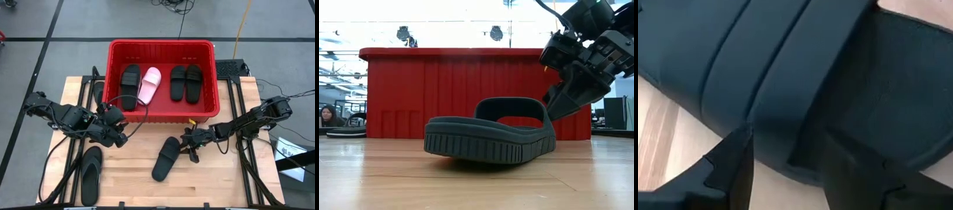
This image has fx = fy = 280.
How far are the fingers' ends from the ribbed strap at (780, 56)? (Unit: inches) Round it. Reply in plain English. About 1 in from the ribbed strap at (780, 56).
